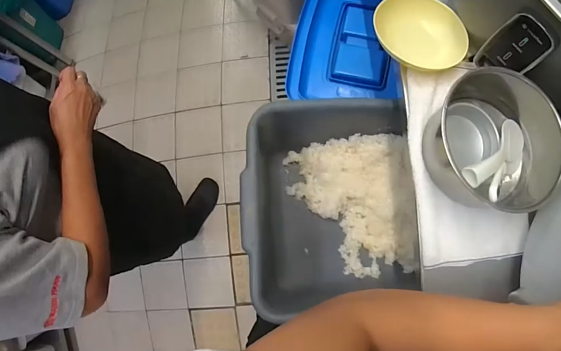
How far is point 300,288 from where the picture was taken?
0.708 m

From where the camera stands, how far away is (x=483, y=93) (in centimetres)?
47.1

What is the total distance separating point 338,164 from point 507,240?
0.377 m

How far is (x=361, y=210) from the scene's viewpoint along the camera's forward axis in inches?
29.17

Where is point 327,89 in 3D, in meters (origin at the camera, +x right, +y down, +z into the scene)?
(0.110, -0.216, 0.847)

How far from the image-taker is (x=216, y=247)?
4.392ft

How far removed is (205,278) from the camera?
1.352 m

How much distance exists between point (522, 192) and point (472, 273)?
0.518ft

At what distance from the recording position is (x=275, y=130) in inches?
25.08

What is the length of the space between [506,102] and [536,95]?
0.061m

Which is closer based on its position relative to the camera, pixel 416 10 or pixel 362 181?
pixel 416 10

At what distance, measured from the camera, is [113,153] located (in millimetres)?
717

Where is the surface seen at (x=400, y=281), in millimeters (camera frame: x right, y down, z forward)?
(264, 230, 709)

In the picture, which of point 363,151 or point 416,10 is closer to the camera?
point 416,10

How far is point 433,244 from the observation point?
473mm

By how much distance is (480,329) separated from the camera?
22.5cm

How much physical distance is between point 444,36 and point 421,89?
0.115 meters

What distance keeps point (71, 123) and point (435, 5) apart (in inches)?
23.16

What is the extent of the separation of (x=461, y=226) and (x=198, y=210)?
1.094 metres

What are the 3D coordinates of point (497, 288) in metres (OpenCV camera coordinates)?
(0.357, 0.174, 0.469)
